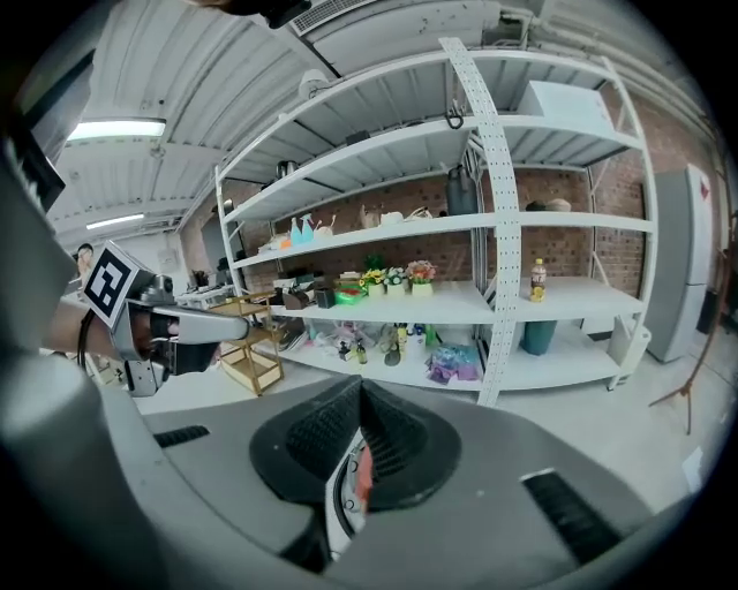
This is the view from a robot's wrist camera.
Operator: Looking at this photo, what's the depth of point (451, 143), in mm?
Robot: 648
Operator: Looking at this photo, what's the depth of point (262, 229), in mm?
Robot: 1958
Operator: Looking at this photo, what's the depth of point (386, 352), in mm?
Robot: 1226
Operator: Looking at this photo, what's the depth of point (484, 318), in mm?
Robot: 695
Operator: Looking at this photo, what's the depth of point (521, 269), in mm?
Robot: 1053
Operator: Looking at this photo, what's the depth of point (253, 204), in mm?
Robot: 1048
